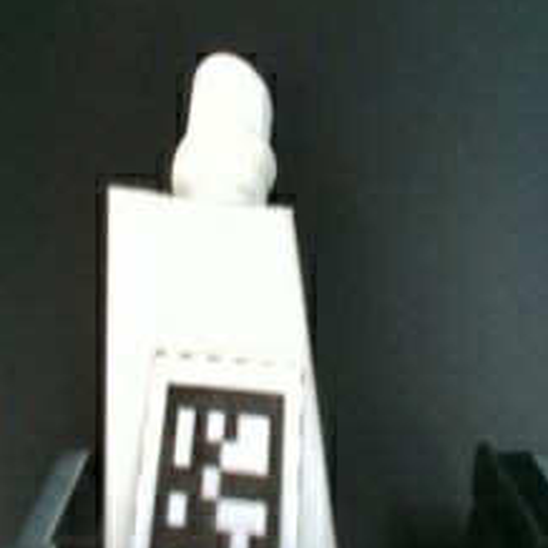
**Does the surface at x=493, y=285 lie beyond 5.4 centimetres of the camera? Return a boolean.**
true

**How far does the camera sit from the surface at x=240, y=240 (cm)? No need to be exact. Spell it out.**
seven centimetres

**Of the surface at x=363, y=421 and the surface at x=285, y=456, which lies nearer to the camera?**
the surface at x=285, y=456

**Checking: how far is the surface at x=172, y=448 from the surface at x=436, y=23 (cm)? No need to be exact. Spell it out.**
twelve centimetres

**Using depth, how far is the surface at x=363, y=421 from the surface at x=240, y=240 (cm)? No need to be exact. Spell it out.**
five centimetres

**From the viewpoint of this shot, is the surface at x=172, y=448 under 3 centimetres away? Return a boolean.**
false

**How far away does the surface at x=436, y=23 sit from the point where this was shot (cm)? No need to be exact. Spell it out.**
thirteen centimetres

